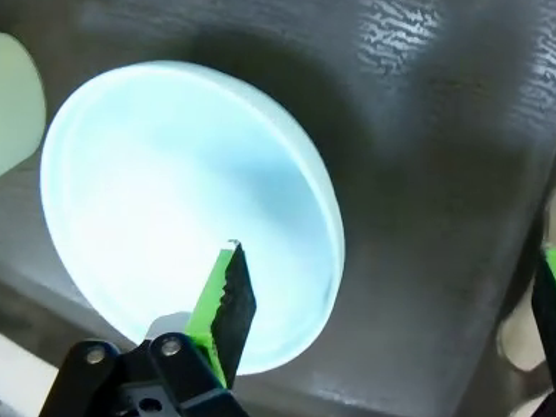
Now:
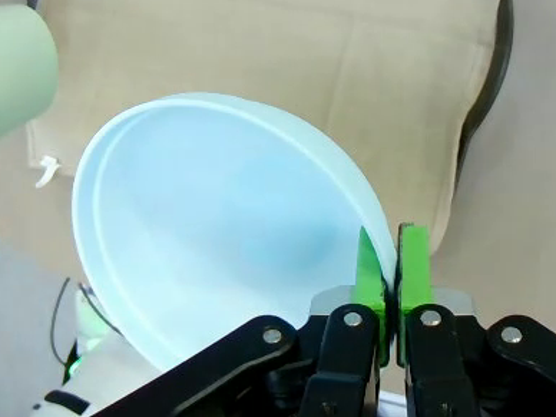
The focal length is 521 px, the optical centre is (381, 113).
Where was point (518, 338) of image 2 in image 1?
on the gripper
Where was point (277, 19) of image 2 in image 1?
hidden
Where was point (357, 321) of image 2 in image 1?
on the gripper
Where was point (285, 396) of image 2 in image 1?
on the gripper
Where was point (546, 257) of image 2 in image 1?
out of view
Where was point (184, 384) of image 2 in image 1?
on the gripper
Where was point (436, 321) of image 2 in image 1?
on the gripper
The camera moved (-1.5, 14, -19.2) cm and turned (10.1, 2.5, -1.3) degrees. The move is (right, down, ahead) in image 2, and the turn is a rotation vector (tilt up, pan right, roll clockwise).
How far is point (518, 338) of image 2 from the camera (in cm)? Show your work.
Match in image 1: it moves with the camera, so can't triangulate
Depth by eye ≈ 9.7 cm
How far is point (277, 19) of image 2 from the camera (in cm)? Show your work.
Match in image 1: hidden, so can't triangulate
Depth by eye ≈ 39.0 cm
